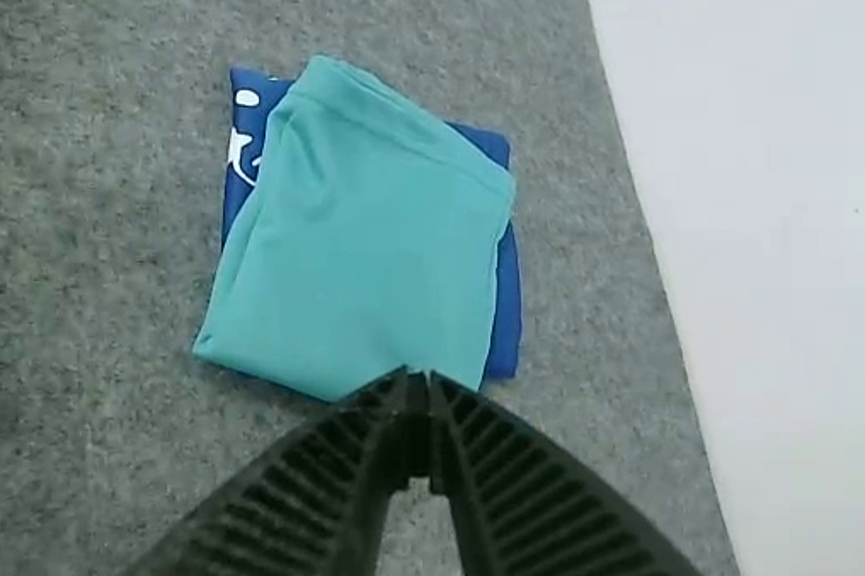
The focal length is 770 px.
Could you tell me the width of the folded teal shirt near 363,237 (inches)? Tell me briefly.
Answer: The real-world width of the folded teal shirt near 363,237 is close to 5.4 in.
Compute the depth of the folded blue shirt near 503,290 in camera coordinates. In inches, please. Tell me briefly.
Answer: The camera sees the folded blue shirt near 503,290 at a depth of 18.2 in.
